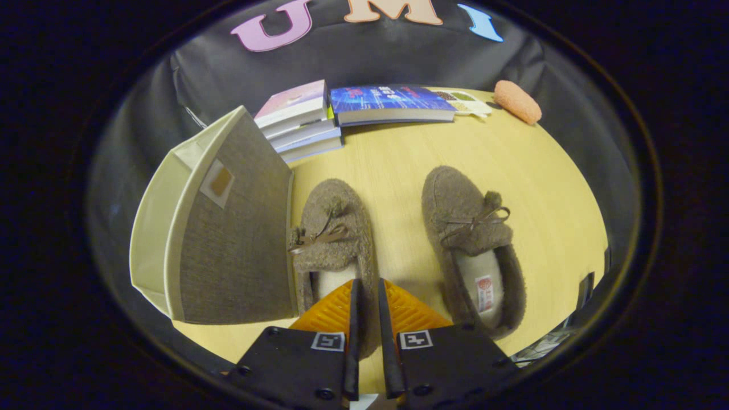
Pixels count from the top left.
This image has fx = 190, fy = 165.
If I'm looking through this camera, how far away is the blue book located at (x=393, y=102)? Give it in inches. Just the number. 12.5
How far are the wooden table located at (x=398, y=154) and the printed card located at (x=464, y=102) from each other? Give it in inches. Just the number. 13.3
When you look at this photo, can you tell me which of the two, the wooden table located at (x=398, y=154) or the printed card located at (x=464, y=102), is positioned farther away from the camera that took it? printed card
